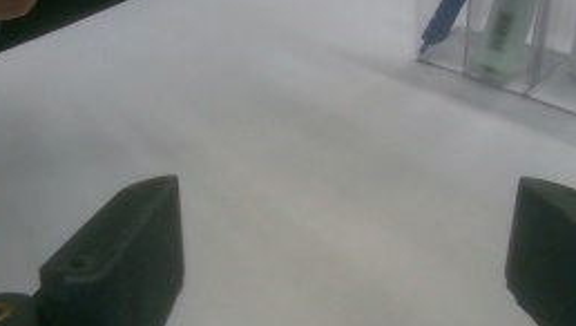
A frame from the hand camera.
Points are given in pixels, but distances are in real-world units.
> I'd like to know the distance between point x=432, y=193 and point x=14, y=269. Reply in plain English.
About 220 mm.
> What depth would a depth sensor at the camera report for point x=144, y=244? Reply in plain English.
I'd say 81 mm.
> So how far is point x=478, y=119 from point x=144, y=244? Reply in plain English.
They're about 245 mm apart.
